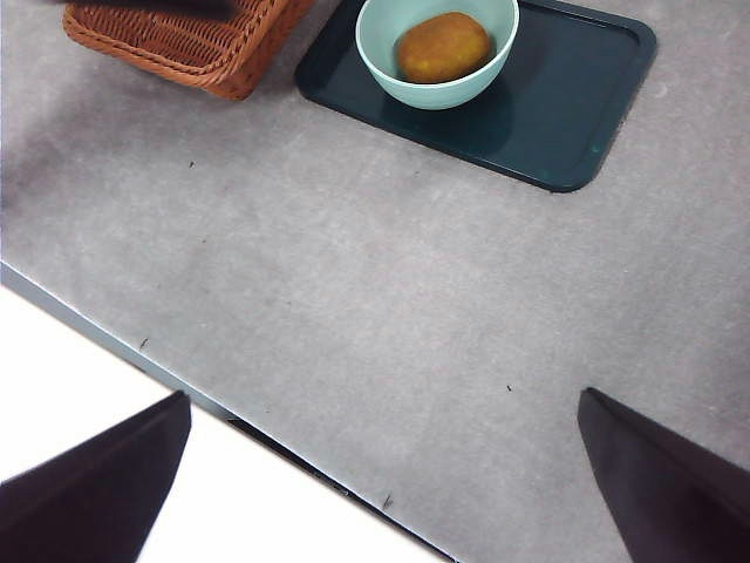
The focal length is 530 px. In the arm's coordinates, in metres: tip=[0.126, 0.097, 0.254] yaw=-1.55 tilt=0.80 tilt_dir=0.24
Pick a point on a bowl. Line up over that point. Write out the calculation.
Bowl: at (387, 28)
Going straight down, the gripper lands at: (466, 471)
Error right in the picture ≈ -0.040 m
Error up in the picture ≈ 0.329 m
Picture right, in the arm's axes = (cos(yaw), sin(yaw)) = (cos(-1.55), sin(-1.55)) = (0.021, -1.000)
Picture up, in the arm's axes = (-sin(yaw), cos(yaw)) = (1.000, 0.021)
Move = error right × picture right + error up × picture up = -0.040 × (0.021, -1.000) + 0.329 × (1.000, 0.021) = (0.328, 0.047) m
Goal = tip + move = (0.126, 0.097) + (0.328, 0.047) = (0.454, 0.144) m
Distance to move = √(0.328² + 0.047²) = 0.331 m
Lined up before the move (within 0.02 m)? 0.331 ≥ 0.02, so no
